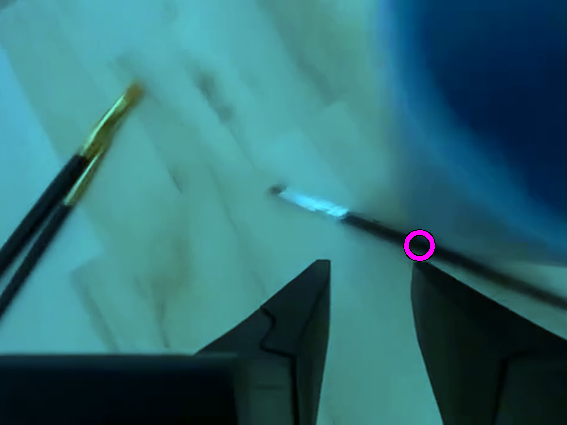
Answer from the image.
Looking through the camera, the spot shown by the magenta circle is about 0.173 m away.
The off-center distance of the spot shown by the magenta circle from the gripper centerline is 0.027 m to the right.
